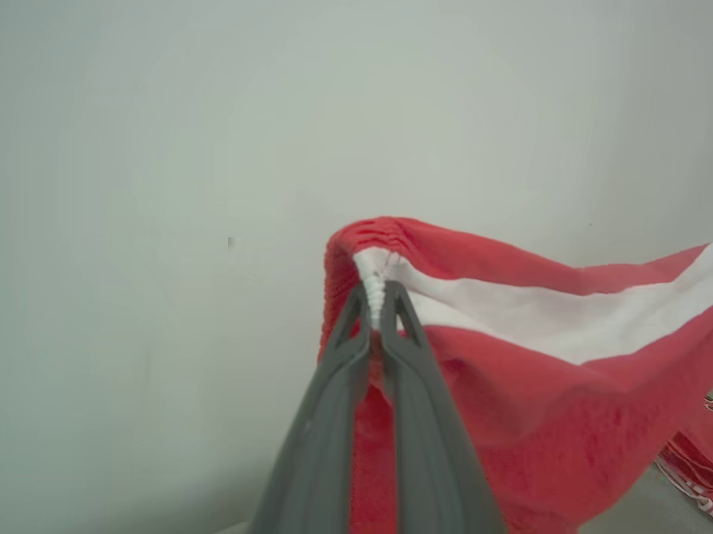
**Question:** Judge whether the spot at pixel (114, 234) lies more than 0.17 meters away from the camera.
A: No
B: Yes
**Answer:** B: Yes

**Question:** Depth reading at the spot at pixel (332, 223)?
A: 0.794 meters
B: 0.385 meters
C: 1.139 meters
D: 0.553 meters
**Answer:** B: 0.385 meters

**Question:** Find the distance between the spot at pixel (593, 23) and the camera.
A: 0.431 meters
B: 0.299 meters
C: 0.144 meters
D: 0.207 meters
**Answer:** A: 0.431 meters

